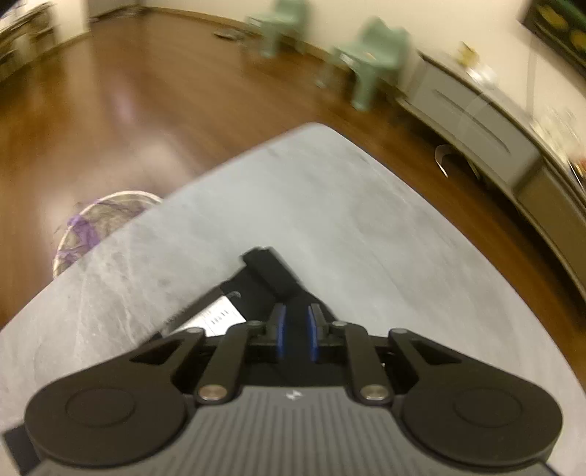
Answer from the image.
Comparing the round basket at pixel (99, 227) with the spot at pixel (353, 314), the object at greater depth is the round basket at pixel (99, 227).
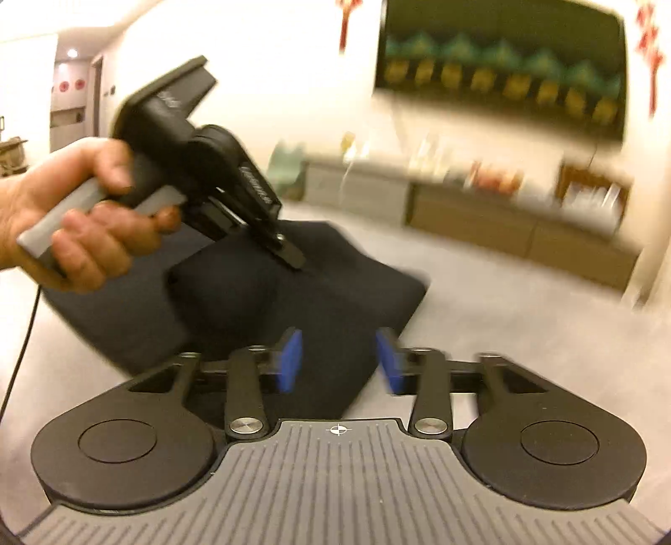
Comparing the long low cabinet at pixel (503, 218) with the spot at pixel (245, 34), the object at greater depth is the spot at pixel (245, 34).
